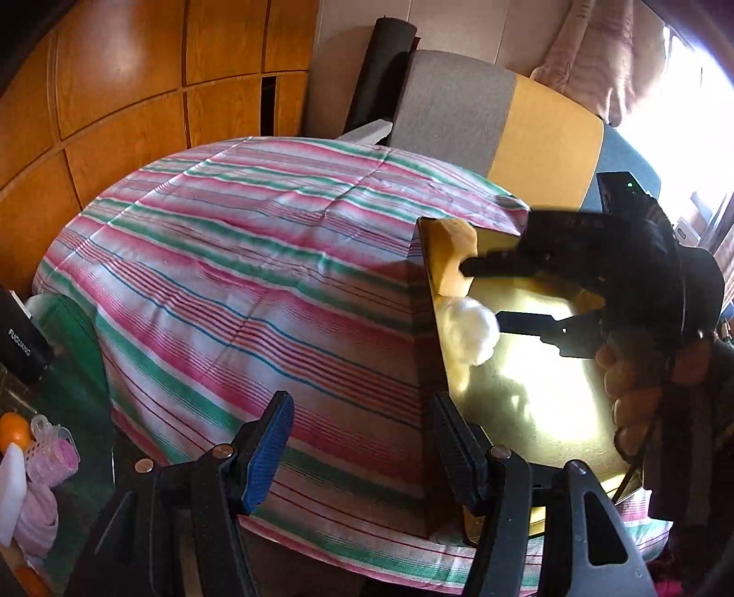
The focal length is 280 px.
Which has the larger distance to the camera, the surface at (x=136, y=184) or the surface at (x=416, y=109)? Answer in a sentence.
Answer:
The surface at (x=416, y=109) is further.
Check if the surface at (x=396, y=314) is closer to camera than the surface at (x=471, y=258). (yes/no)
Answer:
No.
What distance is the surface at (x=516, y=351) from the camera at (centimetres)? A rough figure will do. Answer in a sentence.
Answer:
I'd say 23 centimeters.
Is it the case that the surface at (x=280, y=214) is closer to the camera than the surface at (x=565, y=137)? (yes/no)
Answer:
Yes.
